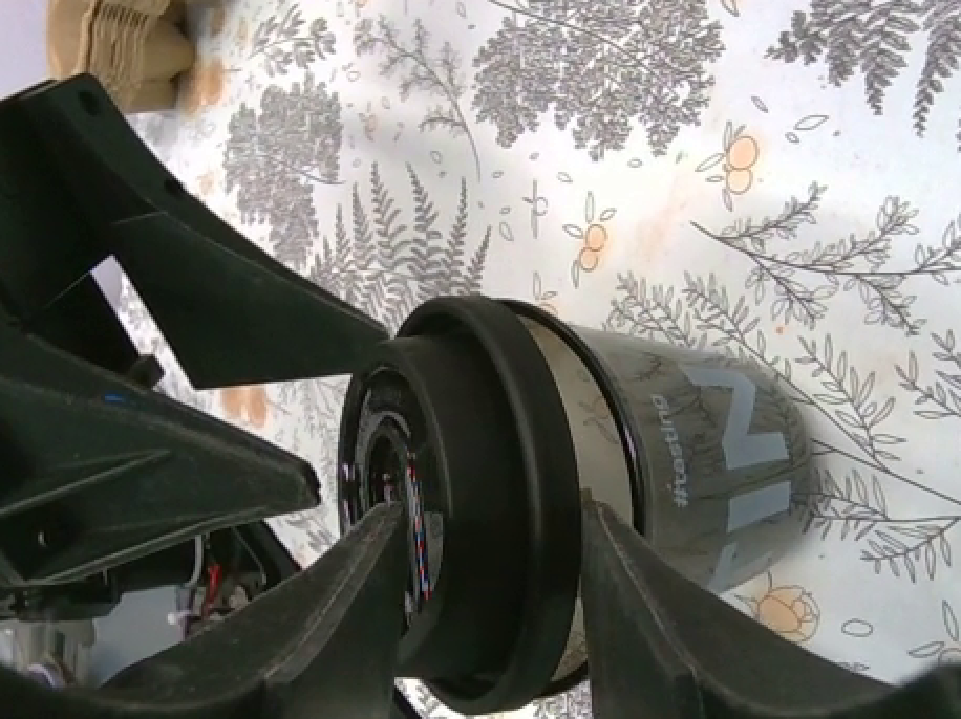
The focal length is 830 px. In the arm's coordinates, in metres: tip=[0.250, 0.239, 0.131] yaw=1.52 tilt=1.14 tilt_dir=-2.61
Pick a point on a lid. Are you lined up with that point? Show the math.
Lid: pixel (500, 493)
Spot straight below the gripper: (492, 521)
Offset right in the image: about 0.003 m
Offset up in the image: about 0.005 m
Image right, in the arm's axes = (cos(yaw), sin(yaw)) = (cos(1.52), sin(1.52)) = (0.051, 0.999)
Image up, in the arm's axes = (-sin(yaw), cos(yaw)) = (-0.999, 0.051)
Move = offset right * image right + offset up * image up = 0.003 * (0.051, 0.999) + 0.005 * (-0.999, 0.051) = (-0.005, 0.003) m
Target = tip + move = (0.250, 0.239) + (-0.005, 0.003) = (0.245, 0.242) m
Length of the move = sqrt((-0.005)^2 + 0.003^2) = 0.006 m
Lined up (within 0.02 m)? 0.006 < 0.02, so yes
